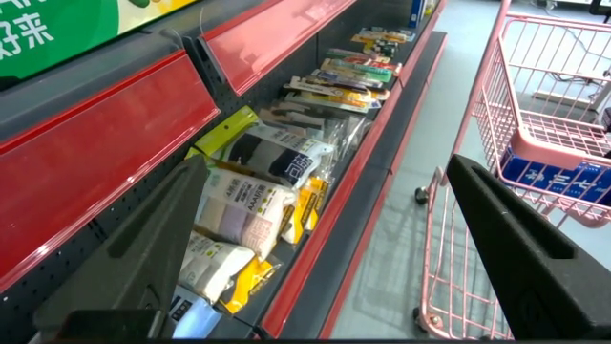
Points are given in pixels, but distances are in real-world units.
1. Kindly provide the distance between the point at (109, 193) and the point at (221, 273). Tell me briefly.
The distance is about 36.8 cm.
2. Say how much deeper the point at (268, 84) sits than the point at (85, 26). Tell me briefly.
Roughly 68.6 cm farther from the camera.
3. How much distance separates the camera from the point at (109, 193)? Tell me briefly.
I'd estimate 14.0 cm.
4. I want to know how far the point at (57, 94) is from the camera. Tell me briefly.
13.2 cm, roughly.
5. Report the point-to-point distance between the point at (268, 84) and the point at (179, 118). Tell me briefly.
About 70.8 cm, straight-line.
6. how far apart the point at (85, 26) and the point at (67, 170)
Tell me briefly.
Looks like 7.9 cm.
